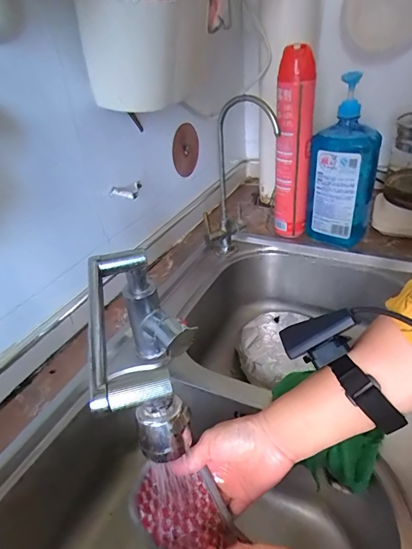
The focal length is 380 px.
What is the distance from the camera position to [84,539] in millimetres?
486

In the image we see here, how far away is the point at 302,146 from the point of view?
666mm

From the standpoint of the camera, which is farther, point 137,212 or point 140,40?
point 137,212

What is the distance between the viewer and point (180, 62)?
1.678 ft

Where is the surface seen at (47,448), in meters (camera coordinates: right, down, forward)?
(-0.185, 0.204, 0.438)

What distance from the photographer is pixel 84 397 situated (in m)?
0.486

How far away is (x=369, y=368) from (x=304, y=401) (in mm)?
64

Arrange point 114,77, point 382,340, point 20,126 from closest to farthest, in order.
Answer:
point 382,340 → point 114,77 → point 20,126

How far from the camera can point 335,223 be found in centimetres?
69.7

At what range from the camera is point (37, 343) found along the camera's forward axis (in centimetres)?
52.0

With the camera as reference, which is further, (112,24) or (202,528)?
(112,24)

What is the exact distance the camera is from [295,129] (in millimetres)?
648

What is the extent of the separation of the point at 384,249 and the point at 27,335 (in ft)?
2.065

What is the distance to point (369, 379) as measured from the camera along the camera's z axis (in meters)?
0.314

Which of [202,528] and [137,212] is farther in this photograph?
[137,212]

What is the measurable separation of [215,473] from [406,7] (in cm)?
88.7

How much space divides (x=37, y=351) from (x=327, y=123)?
0.836 m

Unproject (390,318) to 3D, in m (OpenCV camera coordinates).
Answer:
(0.157, 0.038, 0.319)

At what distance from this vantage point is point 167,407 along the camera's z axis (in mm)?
330

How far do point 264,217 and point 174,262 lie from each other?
27.9 centimetres

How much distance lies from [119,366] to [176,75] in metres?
0.412

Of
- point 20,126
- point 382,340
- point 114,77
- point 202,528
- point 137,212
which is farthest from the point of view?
point 137,212

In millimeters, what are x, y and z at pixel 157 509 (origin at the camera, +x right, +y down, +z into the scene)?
(-47, 226, 360)
